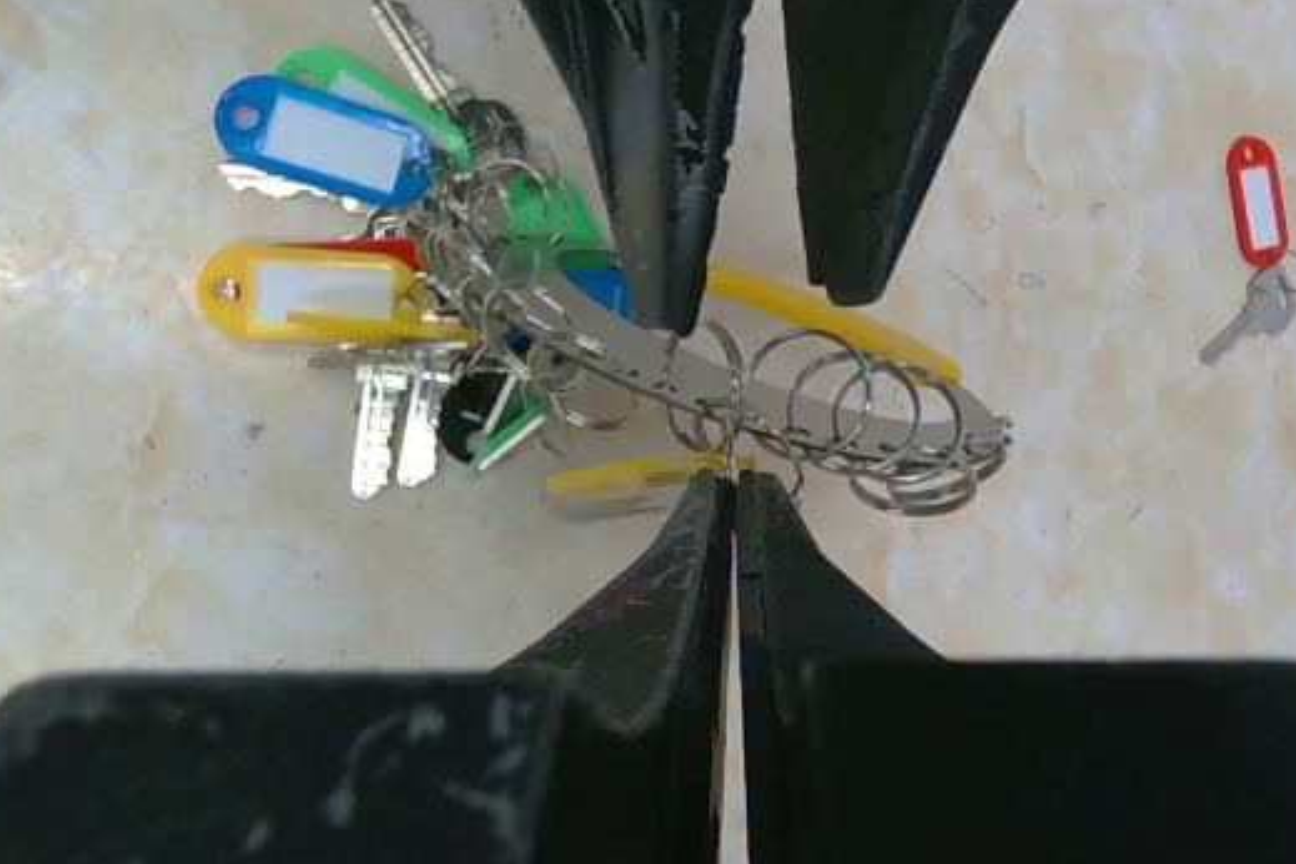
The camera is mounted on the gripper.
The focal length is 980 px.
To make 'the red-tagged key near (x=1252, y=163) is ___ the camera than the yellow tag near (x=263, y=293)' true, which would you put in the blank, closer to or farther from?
Farther from
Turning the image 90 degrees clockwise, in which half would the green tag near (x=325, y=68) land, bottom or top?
Top
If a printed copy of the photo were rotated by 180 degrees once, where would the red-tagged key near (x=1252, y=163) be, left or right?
Left
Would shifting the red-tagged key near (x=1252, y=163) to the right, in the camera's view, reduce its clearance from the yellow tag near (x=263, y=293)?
No
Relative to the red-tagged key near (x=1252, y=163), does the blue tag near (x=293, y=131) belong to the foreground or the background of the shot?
The foreground
